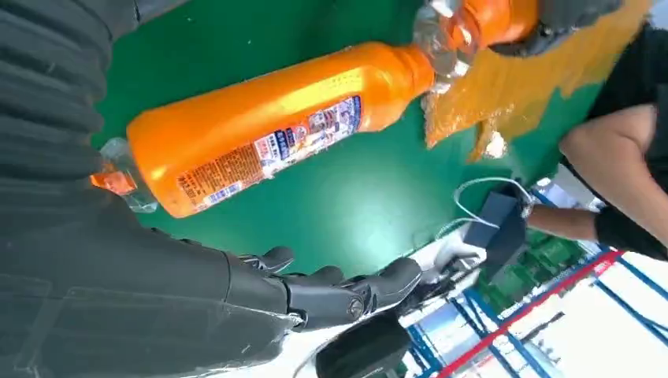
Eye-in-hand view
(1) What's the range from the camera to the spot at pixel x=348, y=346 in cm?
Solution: 102.9 cm
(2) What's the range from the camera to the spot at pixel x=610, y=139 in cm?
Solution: 68.1 cm
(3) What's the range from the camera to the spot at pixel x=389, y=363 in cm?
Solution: 109.3 cm
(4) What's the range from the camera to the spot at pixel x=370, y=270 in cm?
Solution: 73.9 cm
